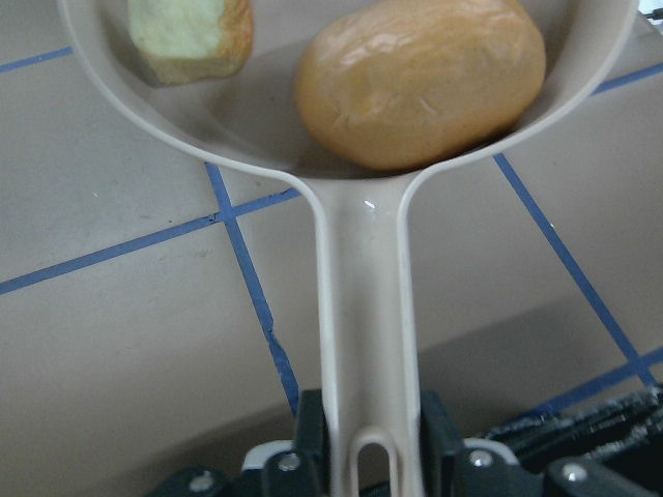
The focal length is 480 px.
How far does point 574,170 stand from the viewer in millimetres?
443

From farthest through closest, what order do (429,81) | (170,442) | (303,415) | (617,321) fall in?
(617,321) > (170,442) > (429,81) > (303,415)

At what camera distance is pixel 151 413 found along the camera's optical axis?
1.132 feet

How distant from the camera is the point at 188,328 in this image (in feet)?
1.222

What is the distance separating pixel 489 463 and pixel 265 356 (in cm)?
27.0

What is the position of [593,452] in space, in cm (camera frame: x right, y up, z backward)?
(18.0, -14.2, -33.3)

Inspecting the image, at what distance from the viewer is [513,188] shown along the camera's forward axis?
433 mm

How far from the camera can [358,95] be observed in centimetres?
17.2

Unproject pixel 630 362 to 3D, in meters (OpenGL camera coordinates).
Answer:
(0.226, -0.087, -0.365)

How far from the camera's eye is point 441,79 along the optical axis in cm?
16.7

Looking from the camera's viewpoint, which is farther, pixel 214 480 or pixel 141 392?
pixel 141 392

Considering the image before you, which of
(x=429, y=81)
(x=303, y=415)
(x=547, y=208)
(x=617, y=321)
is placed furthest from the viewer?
(x=547, y=208)

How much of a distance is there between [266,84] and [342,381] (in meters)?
0.145

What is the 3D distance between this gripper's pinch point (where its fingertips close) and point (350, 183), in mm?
79

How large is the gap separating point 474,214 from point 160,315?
0.903ft

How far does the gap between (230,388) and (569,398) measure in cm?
24.9

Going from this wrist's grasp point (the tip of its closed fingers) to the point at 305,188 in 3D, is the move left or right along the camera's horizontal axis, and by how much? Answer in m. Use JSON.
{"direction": "left", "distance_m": 0.021}

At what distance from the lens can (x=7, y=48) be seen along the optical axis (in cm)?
50.4

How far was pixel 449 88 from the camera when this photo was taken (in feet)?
0.552

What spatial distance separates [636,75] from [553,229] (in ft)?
0.724

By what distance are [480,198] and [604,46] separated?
0.821 ft

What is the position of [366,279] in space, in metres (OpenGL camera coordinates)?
(0.010, -0.010, -0.152)

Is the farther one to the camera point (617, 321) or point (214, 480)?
point (617, 321)

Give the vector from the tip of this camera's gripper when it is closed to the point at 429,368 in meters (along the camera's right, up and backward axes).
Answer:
(0.060, -0.032, -0.201)

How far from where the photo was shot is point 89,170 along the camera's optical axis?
0.436 m

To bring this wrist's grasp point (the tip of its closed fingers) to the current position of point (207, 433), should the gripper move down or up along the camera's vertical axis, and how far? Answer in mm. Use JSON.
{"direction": "down", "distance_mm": 73}
